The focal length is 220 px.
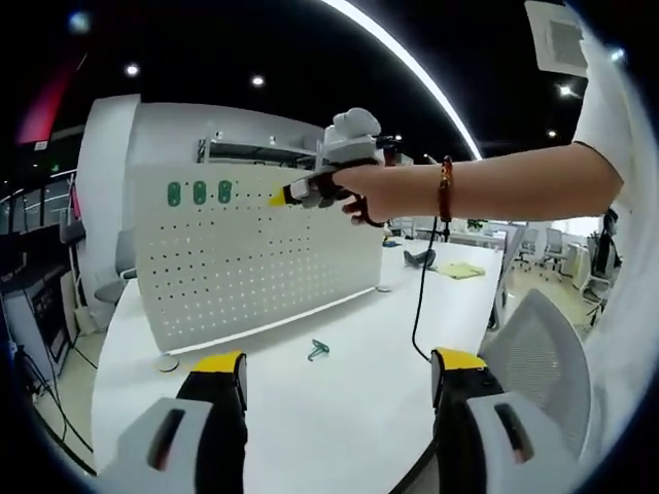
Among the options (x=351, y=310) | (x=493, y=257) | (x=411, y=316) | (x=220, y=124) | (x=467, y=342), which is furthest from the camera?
(x=220, y=124)

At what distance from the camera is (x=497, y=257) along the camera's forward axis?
4.099ft

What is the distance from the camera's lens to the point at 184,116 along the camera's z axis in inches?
73.71

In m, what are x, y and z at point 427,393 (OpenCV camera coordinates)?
(0.148, 0.225, 0.269)

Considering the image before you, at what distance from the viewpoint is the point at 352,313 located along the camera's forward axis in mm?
578

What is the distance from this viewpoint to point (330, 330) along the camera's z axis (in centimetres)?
48.7

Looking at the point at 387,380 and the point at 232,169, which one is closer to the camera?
the point at 387,380

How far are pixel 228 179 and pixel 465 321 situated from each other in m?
0.657

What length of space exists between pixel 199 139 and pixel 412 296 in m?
2.909

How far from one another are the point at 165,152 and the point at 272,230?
2.615 meters

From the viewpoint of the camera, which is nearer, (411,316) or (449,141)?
(411,316)

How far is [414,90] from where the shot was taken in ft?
8.141

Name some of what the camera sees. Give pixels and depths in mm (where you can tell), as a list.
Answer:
- grey mesh chair (546, 349)
- white table (341, 411): 252 mm
- white pegboard mounting plate (247, 268): 430 mm
- black cable (420, 297)
- yellow cloth (460, 270): 932 mm

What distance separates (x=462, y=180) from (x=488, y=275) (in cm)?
94.7

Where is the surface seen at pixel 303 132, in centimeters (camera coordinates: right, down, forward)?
(-52.8, -199.4, 320.3)

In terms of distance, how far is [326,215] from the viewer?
562 millimetres

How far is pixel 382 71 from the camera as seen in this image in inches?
83.59

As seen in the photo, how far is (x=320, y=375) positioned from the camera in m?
0.334
